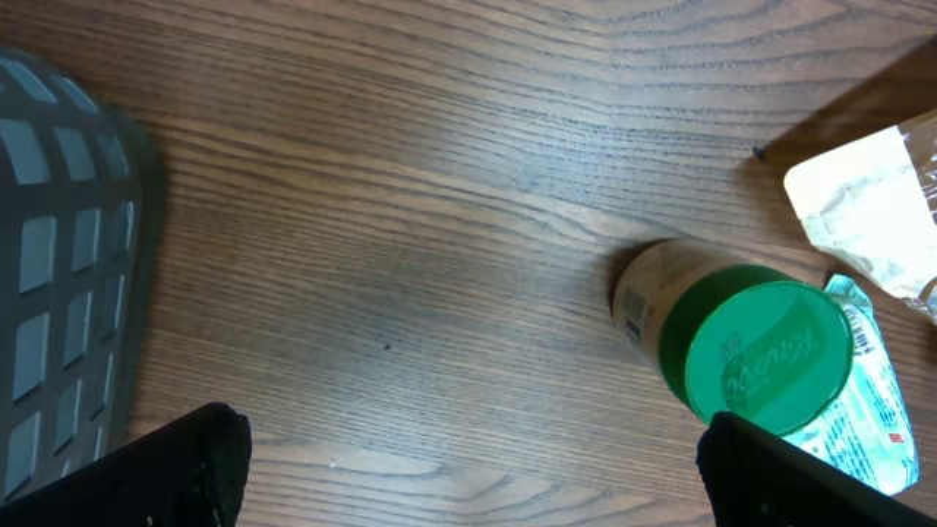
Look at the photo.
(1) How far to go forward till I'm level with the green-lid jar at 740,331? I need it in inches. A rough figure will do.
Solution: 3 inches.
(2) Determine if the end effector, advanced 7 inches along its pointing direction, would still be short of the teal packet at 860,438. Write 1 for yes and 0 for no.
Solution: 0
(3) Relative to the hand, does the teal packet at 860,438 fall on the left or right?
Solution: Right.
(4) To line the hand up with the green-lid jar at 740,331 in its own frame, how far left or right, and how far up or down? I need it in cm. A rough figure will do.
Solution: Right: 10 centimeters, down: 3 centimeters.
